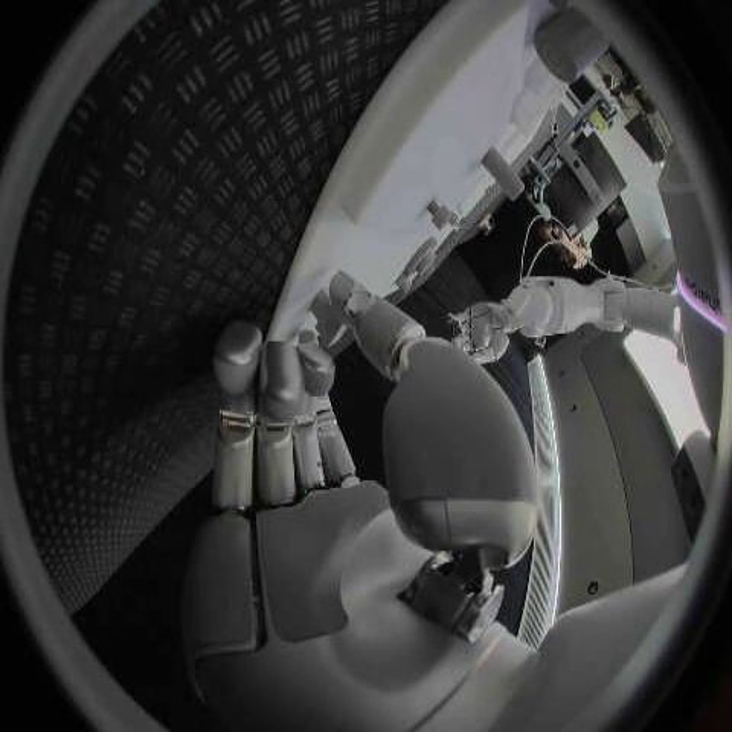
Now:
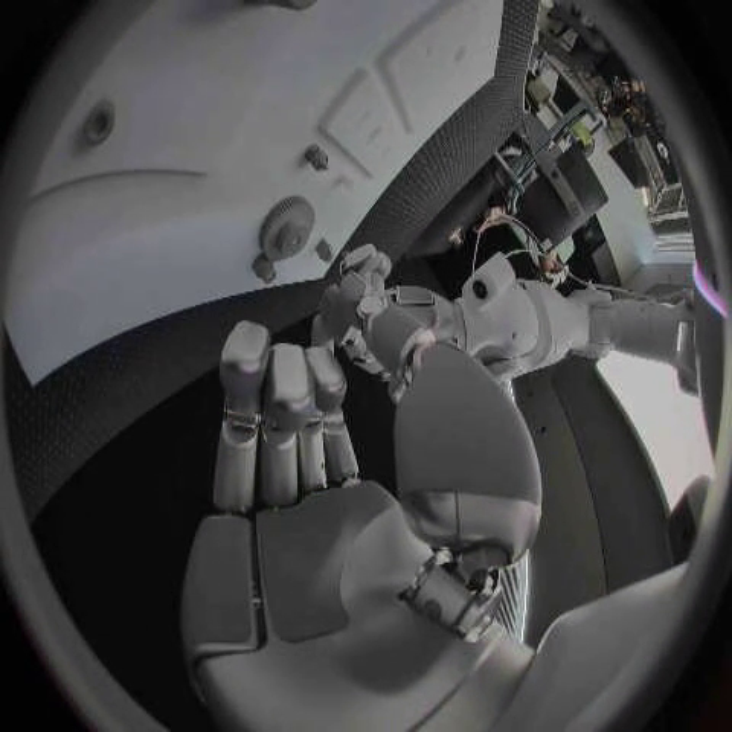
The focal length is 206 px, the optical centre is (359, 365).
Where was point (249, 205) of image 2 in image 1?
[414, 250]
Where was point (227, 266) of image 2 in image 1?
[386, 286]
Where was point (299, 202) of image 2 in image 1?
[433, 245]
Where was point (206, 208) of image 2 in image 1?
[402, 254]
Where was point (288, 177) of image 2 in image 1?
[433, 232]
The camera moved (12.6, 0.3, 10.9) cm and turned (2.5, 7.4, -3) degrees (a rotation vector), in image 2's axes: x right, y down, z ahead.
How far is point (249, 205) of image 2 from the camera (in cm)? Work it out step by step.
Same point in image 1: (414, 250)
Lens distortion: too large to triangulate
Depth by eye ≈ 12.9 cm
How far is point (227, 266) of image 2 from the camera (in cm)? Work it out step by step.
Same point in image 1: (386, 286)
Lens distortion: too large to triangulate
Depth by eye ≈ 15.9 cm
